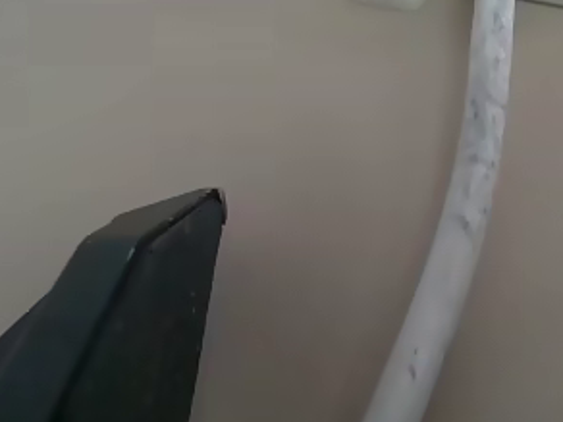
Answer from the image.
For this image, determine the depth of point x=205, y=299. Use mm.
94 millimeters
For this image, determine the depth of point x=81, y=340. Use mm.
66 millimeters
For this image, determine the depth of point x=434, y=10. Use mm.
131 millimeters
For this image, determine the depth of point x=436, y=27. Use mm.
128 millimeters
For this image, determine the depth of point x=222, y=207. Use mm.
103 millimeters
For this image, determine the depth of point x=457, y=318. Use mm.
94 millimeters
